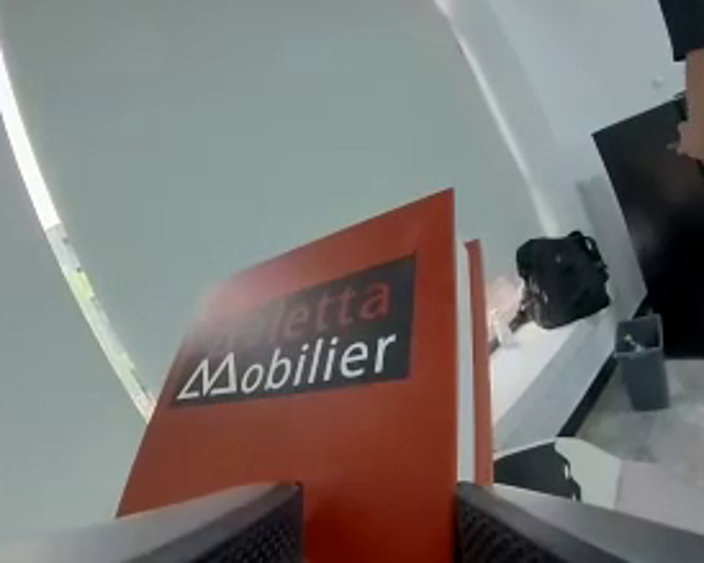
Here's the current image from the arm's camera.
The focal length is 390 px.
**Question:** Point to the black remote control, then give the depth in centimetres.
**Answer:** I'd need a view that shows the black remote control, and this one doesn't.

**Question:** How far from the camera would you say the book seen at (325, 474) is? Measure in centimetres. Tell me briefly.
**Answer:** The distance between the lens and the book seen at (325, 474) is 11.0 centimetres.

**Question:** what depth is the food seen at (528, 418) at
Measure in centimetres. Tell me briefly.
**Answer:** No food in view, so I can't say.

